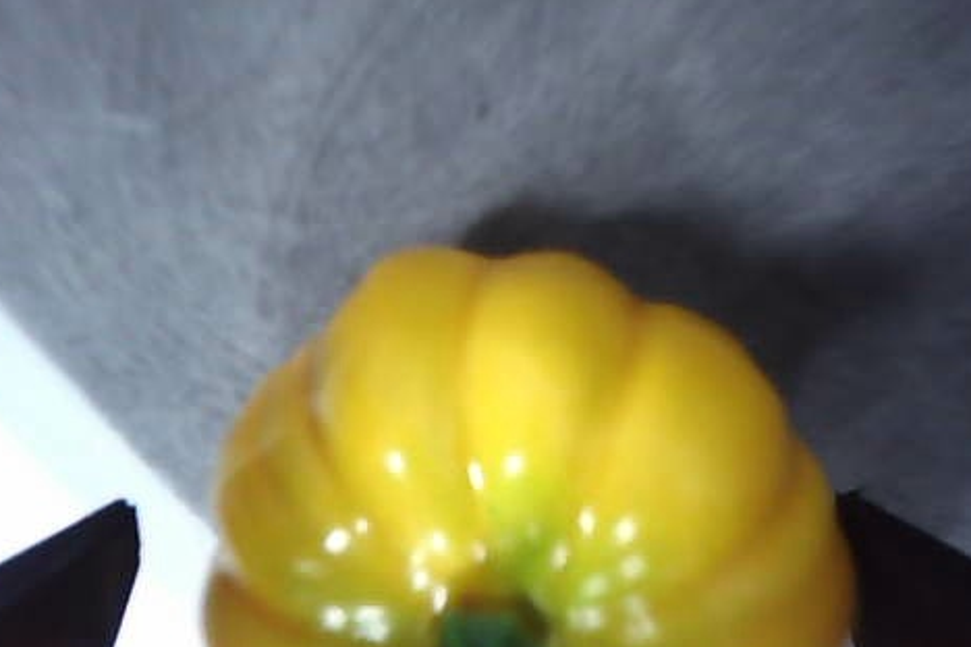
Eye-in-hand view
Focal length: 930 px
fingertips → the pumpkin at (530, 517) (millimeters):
30
